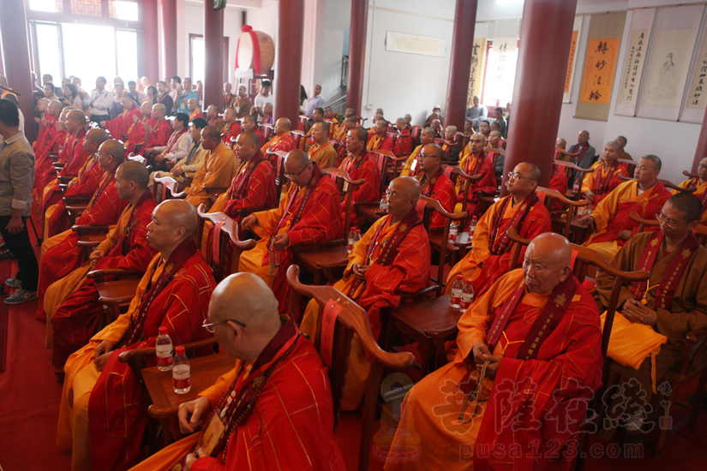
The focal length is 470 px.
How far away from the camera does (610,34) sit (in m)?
9.55

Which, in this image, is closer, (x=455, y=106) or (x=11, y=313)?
(x=11, y=313)

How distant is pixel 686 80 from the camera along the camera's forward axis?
7848mm

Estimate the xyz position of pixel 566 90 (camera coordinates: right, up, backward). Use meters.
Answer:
(4.74, 3.24, -10.54)

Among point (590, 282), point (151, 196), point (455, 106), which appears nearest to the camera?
point (590, 282)

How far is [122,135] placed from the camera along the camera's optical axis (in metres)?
8.91

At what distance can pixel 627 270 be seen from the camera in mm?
2900

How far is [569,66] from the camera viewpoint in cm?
1037

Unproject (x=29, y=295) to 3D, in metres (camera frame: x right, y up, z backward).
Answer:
(-2.74, -0.51, -4.00)

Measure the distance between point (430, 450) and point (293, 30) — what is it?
739 cm

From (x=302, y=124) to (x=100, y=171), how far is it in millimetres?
5669

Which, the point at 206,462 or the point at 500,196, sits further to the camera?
the point at 500,196

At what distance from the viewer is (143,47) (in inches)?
682

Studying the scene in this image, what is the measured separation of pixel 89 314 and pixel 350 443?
1.81 metres

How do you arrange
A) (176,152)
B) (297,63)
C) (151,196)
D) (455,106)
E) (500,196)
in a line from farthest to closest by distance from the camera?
1. (455,106)
2. (297,63)
3. (176,152)
4. (500,196)
5. (151,196)

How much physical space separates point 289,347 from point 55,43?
19.1 m

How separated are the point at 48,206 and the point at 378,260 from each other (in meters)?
4.10

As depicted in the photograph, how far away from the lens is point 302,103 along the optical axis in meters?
12.9

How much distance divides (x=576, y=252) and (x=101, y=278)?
267cm

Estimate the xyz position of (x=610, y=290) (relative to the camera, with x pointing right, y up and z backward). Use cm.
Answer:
(156, -34, -288)

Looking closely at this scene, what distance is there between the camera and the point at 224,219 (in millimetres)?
2623

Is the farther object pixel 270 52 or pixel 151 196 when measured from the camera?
pixel 270 52

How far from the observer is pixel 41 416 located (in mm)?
2666
